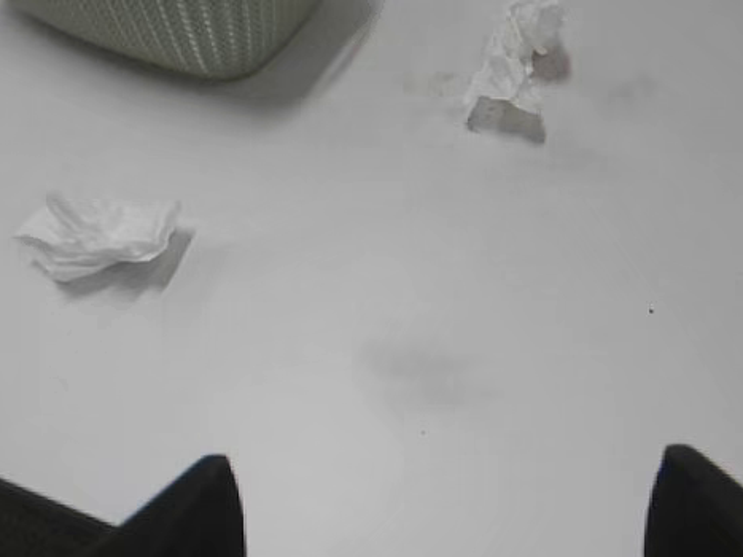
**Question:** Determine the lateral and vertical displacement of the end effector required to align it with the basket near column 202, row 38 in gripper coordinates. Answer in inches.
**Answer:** Left by 4.7 in, then up by 2.1 in.

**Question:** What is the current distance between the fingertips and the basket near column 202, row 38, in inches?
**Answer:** 14.2 in.

